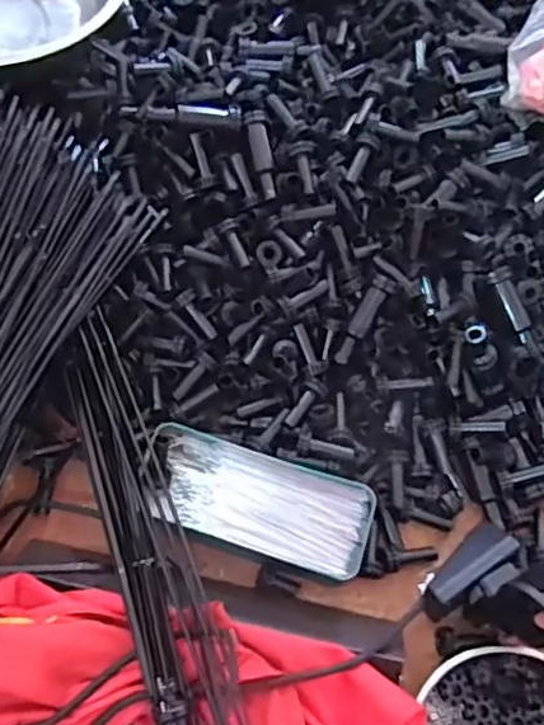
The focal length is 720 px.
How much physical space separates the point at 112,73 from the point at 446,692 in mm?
499

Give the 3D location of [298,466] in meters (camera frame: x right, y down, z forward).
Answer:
(0.017, 0.071, 0.488)

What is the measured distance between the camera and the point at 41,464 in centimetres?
48.9

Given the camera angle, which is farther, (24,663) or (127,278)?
(127,278)

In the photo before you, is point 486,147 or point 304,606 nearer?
point 304,606

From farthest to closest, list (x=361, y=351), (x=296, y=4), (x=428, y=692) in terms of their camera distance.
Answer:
(x=296, y=4) > (x=361, y=351) > (x=428, y=692)

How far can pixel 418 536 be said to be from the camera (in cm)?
50.3

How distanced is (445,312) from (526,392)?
84 mm

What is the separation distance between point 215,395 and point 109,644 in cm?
17.9

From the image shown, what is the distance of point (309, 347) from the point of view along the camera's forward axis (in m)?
0.510

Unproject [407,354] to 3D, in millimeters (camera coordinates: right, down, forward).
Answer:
(94, -5, 510)

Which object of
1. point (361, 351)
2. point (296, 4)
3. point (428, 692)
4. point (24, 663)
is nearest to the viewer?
point (24, 663)

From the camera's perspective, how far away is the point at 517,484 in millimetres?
507

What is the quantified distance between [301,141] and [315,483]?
0.242 meters

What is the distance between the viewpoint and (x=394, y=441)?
19.36 inches

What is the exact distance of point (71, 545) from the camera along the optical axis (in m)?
0.470

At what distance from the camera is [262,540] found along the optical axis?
0.471 meters

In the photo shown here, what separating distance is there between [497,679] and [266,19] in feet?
1.714

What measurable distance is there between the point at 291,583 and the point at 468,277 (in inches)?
9.86

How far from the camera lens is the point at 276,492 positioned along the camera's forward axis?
0.482 m

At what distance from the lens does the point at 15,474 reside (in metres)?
0.491

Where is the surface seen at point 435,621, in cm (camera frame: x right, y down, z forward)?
(10.5, 16.9, 47.2)

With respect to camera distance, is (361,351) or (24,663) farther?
(361,351)
